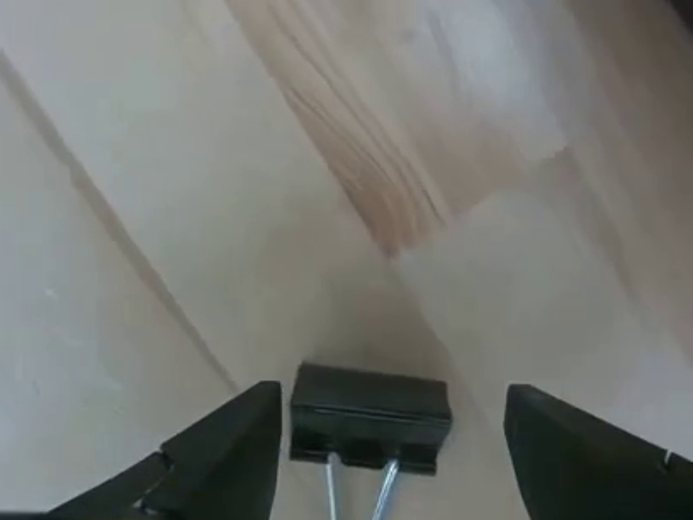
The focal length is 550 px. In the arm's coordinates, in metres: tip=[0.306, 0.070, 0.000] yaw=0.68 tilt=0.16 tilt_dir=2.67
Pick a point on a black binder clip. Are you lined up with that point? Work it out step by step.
Black binder clip: pixel (369, 417)
Going straight down, the gripper lands at: (395, 396)
Offset right in the image ≈ -0.005 m
Offset up in the image ≈ -0.005 m
Image right, in the arm's axes = (cos(yaw), sin(yaw)) = (cos(0.68), sin(0.68)) = (0.778, 0.629)
Image up, in the arm's axes = (-sin(yaw), cos(yaw)) = (-0.629, 0.778)
Move = offset right · image right + offset up · image up = -0.005 · (0.778, 0.629) + (-0.005) · (-0.629, 0.778) = (-0.001, -0.007) m
Goal = tip + move = (0.306, 0.070) + (-0.001, -0.007) = (0.305, 0.063) m
Length of the move = √((-0.001)² + (-0.007)²) = 0.007 m
Lined up (within 0.02 m)? 0.007 < 0.02, so yes
